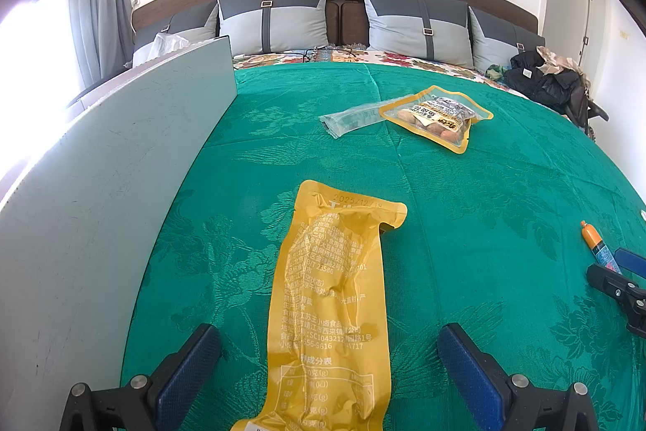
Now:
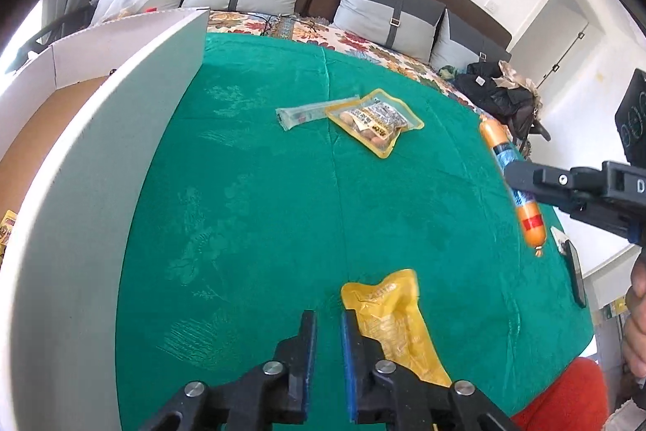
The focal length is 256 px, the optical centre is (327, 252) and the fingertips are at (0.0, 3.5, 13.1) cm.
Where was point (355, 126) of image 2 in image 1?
[419, 123]
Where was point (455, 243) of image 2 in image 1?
[567, 246]
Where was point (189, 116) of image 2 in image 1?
[223, 142]
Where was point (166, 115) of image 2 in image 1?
[197, 142]
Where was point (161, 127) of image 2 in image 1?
[191, 155]
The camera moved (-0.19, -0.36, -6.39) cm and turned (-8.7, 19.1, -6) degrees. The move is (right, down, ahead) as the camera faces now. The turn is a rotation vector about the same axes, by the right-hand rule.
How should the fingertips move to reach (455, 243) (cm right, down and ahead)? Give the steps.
In image 1: (567, 246)
Lens distortion: too large to triangulate
Depth by eye ≈ 26.4 cm
Right of the camera ≈ 14.5 cm
Down from the camera ≈ -0.9 cm
From the fingertips = (right, down, depth) - fingertips = (14.5, -0.9, 26.4) - (0.0, 3.5, 13.1) = (14.5, -4.4, 13.3) cm
Would closing now pinch that exact spot? no
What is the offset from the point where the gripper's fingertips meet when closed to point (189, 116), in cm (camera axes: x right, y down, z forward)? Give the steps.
In image 1: (223, 142)
Lens distortion: too large to triangulate
Depth by eye ≈ 22.4 cm
Right of the camera ≈ -15.3 cm
Down from the camera ≈ -15.0 cm
From the fingertips = (right, down, depth) - fingertips = (-15.3, -15.0, 22.4) - (0.0, 3.5, 13.1) = (-15.3, -18.5, 9.3) cm
Would closing now pinch that exact spot? no
